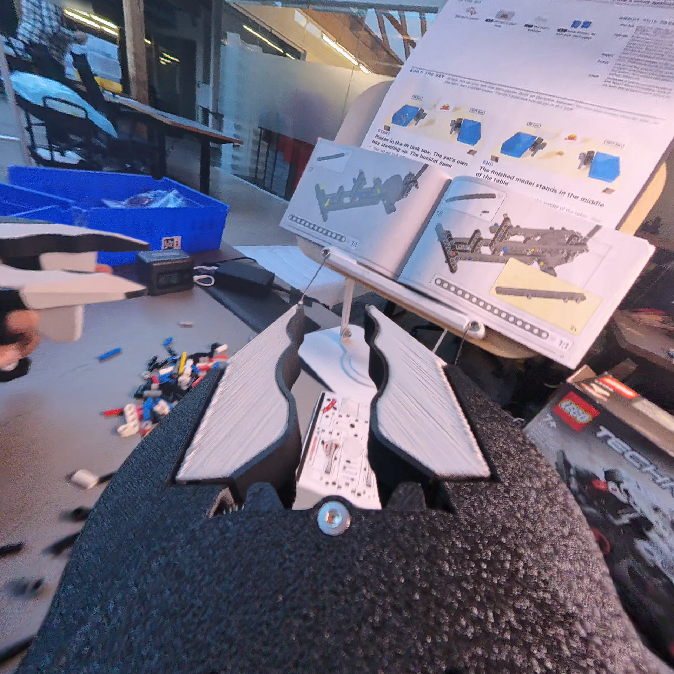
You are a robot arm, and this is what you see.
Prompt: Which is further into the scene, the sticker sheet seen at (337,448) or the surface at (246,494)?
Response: sticker sheet seen at (337,448)

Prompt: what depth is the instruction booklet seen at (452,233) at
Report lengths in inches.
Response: 11.6

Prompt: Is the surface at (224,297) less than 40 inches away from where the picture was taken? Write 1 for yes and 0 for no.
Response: 1

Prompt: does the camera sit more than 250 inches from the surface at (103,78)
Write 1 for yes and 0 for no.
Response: 0

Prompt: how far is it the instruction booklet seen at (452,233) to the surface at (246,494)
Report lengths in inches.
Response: 12.0

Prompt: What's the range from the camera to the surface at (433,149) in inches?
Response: 12.7

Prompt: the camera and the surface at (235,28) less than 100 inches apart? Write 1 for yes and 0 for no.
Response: 0

